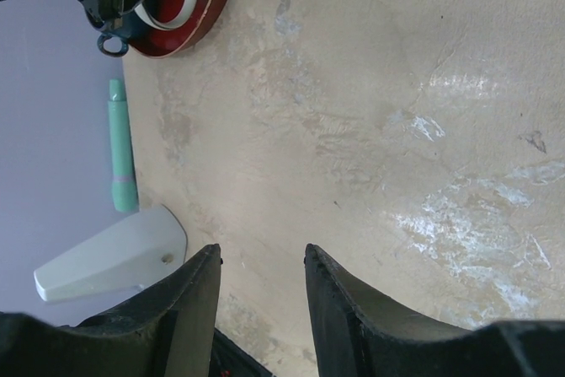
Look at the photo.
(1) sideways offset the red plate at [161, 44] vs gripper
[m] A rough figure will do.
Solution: 0.13 metres left
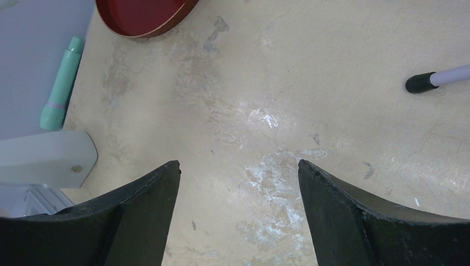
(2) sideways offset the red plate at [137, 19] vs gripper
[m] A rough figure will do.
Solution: 0.19 metres left
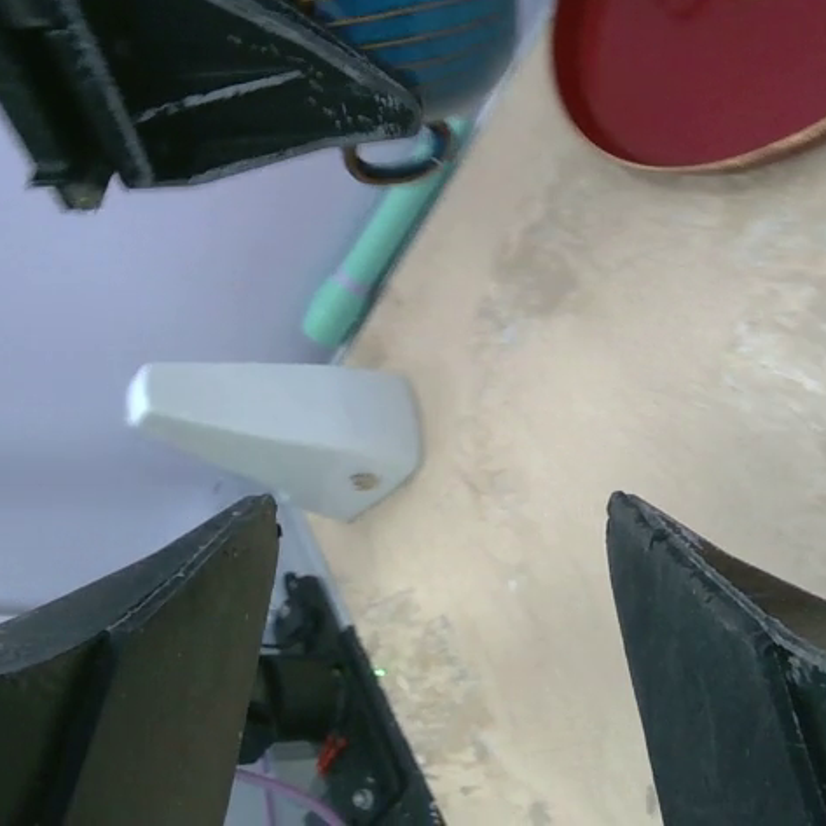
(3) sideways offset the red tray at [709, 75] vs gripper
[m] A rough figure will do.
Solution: 0.16 metres right
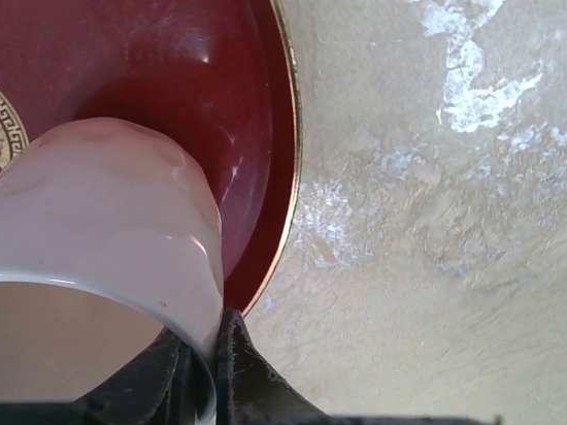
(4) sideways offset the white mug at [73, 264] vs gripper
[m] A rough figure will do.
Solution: 0.03 metres left
